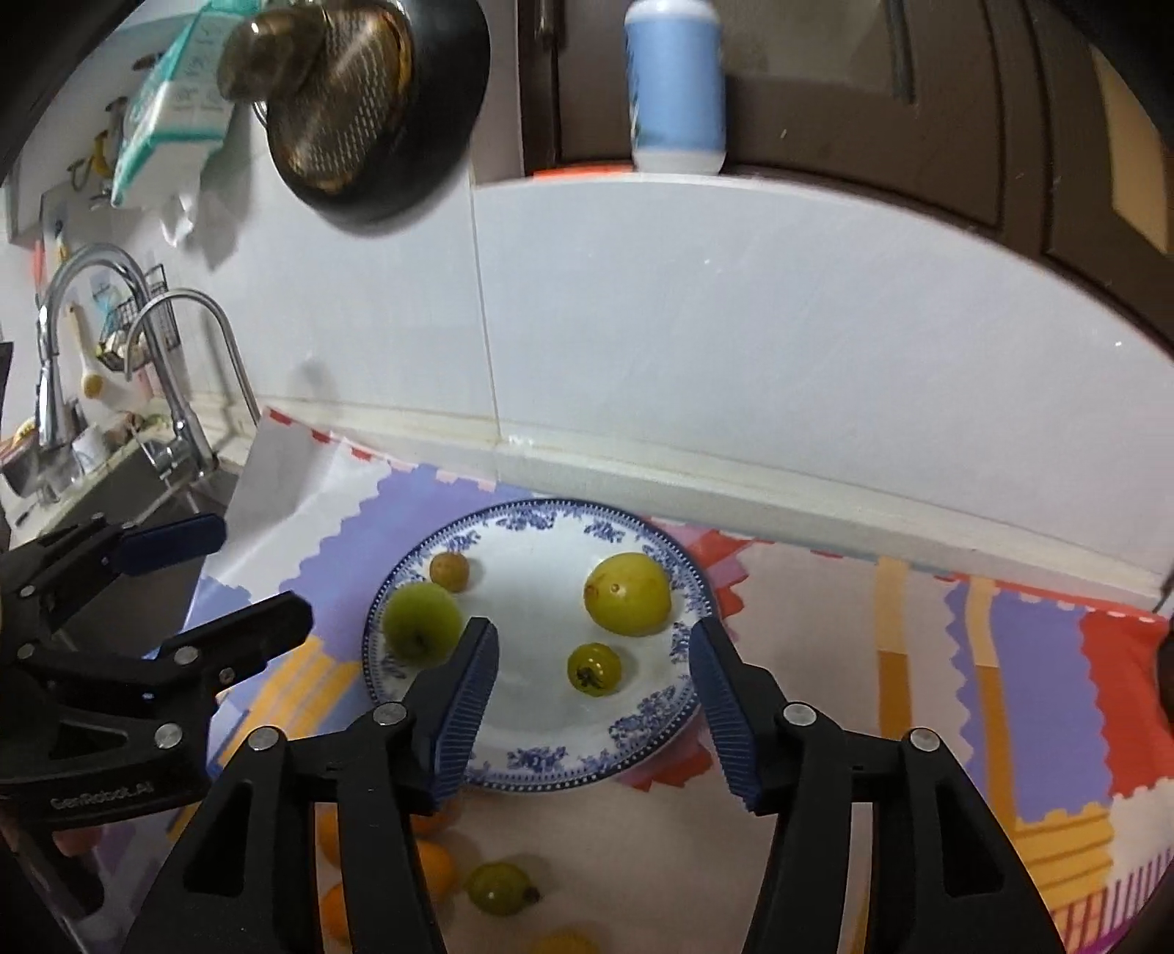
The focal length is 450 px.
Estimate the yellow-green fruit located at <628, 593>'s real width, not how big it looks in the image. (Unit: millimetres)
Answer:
about 48mm
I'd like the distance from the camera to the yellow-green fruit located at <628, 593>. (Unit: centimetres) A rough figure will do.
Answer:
about 24cm
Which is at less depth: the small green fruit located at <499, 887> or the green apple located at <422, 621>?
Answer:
the small green fruit
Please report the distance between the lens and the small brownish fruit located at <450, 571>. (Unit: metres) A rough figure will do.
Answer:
about 0.28m
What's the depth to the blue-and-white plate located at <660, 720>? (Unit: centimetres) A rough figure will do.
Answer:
about 21cm
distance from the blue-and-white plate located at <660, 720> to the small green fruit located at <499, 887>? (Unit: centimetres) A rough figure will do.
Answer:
about 12cm
